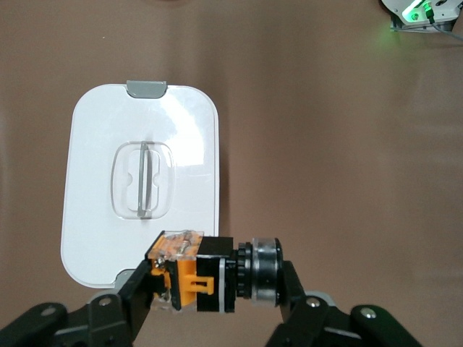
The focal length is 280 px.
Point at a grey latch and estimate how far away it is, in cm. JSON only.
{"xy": [140, 90], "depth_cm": 45.9}
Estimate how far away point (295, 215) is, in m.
0.606
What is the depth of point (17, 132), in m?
0.589
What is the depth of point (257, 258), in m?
0.136
